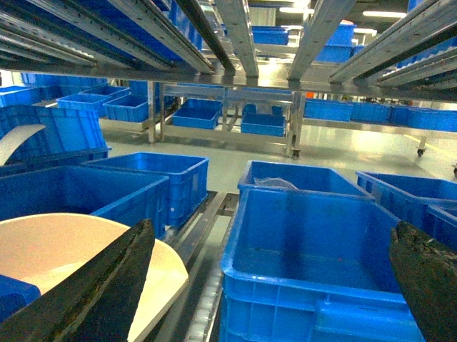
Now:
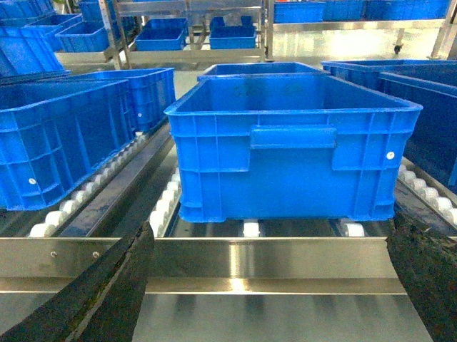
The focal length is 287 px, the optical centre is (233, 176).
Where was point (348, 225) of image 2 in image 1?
out of view
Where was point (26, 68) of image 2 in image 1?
[73, 145]
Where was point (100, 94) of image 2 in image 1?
[142, 196]
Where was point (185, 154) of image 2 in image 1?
[236, 318]
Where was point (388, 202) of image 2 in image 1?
out of view
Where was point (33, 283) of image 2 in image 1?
out of view
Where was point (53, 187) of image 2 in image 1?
hidden
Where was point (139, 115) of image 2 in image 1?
[172, 209]
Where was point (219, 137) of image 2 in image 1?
[279, 308]
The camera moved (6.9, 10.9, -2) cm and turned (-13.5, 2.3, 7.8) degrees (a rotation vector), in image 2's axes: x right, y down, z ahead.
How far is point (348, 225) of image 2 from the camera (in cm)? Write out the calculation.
Match in image 1: out of view, so can't triangulate
Estimated depth ≈ 41.3 cm
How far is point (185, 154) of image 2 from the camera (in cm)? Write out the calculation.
Match in image 1: (236, 318)
Lens distortion: small
Corrected for the turn = (236, 318) rotated by (13.5, -2.3, -7.8) degrees = (238, 241)
Parallax in y = 241 − 154 = 87 px
Pixels from centre = 241 − 176 = 65 px
Depth = (focal length × move down − pixels from centre × move ahead) ÷ parallax = (287 × 10.9 − 65 × (-2)) ÷ 87 = (3128.3 − (-130)) ÷ 87 = 3258.3 ÷ 87 = 37.5 cm
